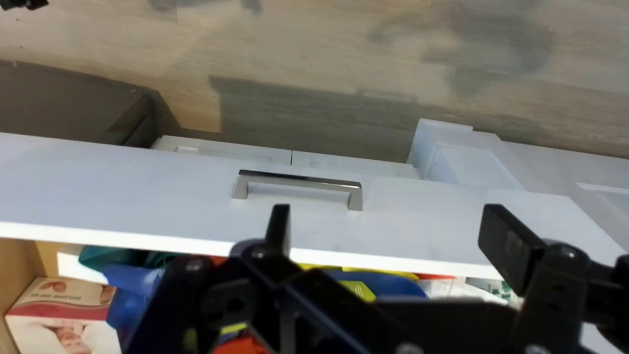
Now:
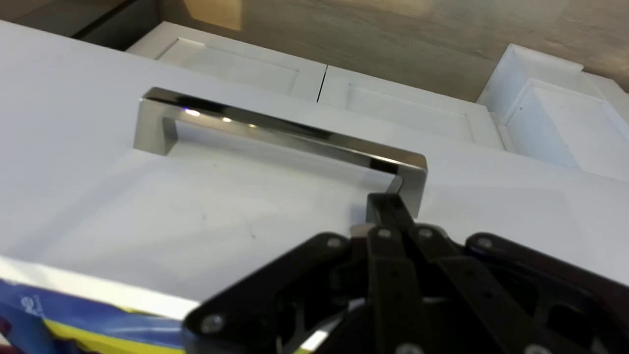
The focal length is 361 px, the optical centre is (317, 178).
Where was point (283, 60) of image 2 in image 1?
[259, 151]
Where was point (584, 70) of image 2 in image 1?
[473, 129]
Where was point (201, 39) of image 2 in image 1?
[194, 144]
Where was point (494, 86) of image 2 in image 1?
[416, 148]
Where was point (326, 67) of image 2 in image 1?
[291, 152]
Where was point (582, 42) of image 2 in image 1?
[467, 111]
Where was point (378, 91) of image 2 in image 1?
[332, 164]
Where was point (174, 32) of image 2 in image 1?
[174, 142]
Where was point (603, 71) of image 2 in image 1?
[487, 128]
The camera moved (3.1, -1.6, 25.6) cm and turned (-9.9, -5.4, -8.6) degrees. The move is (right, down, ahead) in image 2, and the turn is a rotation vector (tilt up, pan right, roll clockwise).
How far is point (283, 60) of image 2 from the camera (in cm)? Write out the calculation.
Same point in image 1: (259, 151)
Lens distortion: small
Without the rotation = (259, 151) rotated by (9.9, 5.4, 8.6) degrees = (302, 82)
Parallax in y = 82 - 60 = 22 px
Pixels from centre = 82 - 178 = -96 px
Depth = (focal length × move down - pixels from centre × move ahead) / parallax = (361 × (-1.6) - (-96) × 25.6) / 22 = (-577.6 - (-2457.6)) / 22 = 1880 / 22 = 85.5 cm
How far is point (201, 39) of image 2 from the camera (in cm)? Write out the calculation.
Same point in image 1: (194, 144)
Lens distortion: small
Without the rotation = (194, 144) rotated by (9.9, 5.4, 8.6) degrees = (238, 65)
Parallax in x = 238 - 201 = 37 px
Pixels from centre = 238 - 317 = -79 px
Depth = (focal length × move right - pixels from centre × move ahead) / parallax = (361 × 3.1 - (-79) × 25.6) / 37 = (1119.1 - (-2022.4)) / 37 = 3141.5 / 37 = 84.9 cm
